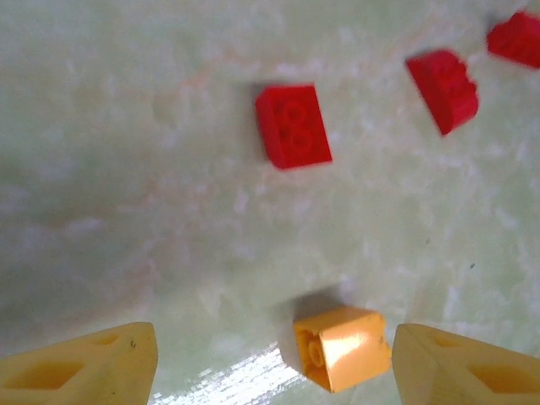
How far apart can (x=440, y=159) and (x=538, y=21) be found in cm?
14.7

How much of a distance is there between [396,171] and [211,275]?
0.148 metres

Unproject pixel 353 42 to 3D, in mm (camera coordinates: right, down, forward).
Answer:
(60, -114, 257)

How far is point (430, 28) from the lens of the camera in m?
0.288

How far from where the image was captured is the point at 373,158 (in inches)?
9.76

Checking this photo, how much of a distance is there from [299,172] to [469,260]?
14.9cm

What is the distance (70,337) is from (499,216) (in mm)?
305

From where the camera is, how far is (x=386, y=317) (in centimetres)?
23.3

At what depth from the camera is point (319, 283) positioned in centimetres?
21.9

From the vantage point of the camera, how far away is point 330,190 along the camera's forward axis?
232mm

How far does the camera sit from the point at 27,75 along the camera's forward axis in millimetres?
179

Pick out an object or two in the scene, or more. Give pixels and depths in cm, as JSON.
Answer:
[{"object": "orange lego", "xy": [342, 345], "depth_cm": 18.4}]

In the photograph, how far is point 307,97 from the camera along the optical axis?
209mm

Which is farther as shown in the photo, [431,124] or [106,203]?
[431,124]

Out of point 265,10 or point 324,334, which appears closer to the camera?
point 324,334

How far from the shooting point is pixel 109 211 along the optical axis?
18.3 centimetres

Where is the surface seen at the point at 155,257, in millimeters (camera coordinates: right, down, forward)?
(-59, 29, 188)

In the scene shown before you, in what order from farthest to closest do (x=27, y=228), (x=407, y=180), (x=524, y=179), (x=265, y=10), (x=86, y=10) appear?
(x=524, y=179)
(x=407, y=180)
(x=265, y=10)
(x=86, y=10)
(x=27, y=228)
